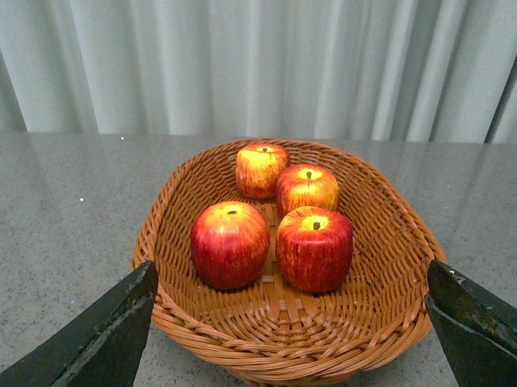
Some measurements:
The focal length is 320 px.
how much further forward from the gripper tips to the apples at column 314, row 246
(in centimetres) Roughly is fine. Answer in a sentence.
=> Ignoring sideways offset, the apples at column 314, row 246 is ahead of the fingertips along the approach axis by 12 centimetres.
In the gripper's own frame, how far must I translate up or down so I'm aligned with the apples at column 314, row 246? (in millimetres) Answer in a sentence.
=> The gripper's vertical error to the apples at column 314, row 246, expressed in its own frame, is 87 millimetres down.
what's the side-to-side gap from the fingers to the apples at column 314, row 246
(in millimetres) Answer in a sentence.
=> The arm's lateral step to align the jaws with the apples at column 314, row 246 is 35 millimetres right.
